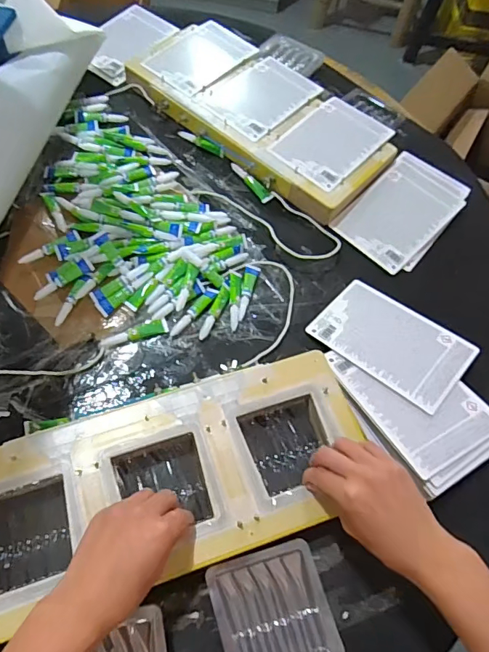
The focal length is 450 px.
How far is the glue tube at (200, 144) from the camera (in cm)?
70.1
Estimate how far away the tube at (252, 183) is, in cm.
66.9
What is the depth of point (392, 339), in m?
0.547
